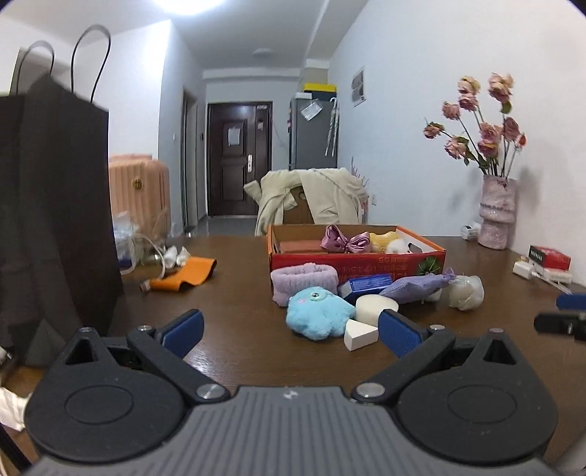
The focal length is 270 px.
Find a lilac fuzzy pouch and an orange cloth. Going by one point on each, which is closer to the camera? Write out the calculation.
Lilac fuzzy pouch: at (292, 280), depth ≈ 39.3 cm
Orange cloth: at (196, 271), depth ≈ 49.7 cm
Depths: 39.3 < 49.7
Answer: lilac fuzzy pouch
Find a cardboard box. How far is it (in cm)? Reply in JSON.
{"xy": [348, 266], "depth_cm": 44.0}
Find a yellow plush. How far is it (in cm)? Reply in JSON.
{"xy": [379, 242], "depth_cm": 60.9}
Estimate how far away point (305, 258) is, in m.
0.431
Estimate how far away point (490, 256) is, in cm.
65.4
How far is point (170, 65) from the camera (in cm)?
238.2
